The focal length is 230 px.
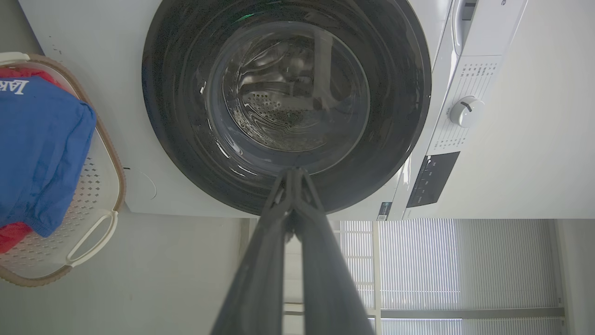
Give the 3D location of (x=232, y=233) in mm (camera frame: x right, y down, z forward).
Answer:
(-449, 521, 1624)

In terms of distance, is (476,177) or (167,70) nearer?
(167,70)

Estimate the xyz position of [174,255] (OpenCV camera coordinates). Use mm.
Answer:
(-491, 385, 914)

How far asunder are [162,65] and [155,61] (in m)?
0.011

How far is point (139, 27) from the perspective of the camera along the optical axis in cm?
37.3

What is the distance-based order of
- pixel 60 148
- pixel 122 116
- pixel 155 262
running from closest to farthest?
pixel 60 148 < pixel 122 116 < pixel 155 262

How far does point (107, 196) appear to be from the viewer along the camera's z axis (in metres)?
0.456

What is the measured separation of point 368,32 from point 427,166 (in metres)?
0.317

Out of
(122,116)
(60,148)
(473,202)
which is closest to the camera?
(60,148)

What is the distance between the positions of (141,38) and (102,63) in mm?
102

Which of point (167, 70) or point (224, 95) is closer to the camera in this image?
point (167, 70)

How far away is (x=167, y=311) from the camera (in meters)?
0.864

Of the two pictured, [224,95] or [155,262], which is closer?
[224,95]

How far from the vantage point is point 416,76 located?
1.170ft

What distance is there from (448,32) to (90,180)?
70.8 cm

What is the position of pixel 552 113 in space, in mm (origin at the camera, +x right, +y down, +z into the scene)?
(511, -93, 430)

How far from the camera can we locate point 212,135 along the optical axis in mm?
470

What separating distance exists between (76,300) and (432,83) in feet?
2.928

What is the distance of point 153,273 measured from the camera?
791mm

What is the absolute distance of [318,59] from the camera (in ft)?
1.377

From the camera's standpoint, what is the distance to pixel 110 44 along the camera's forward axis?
392 millimetres

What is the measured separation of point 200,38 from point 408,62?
32.6 centimetres

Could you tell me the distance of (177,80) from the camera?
0.391m
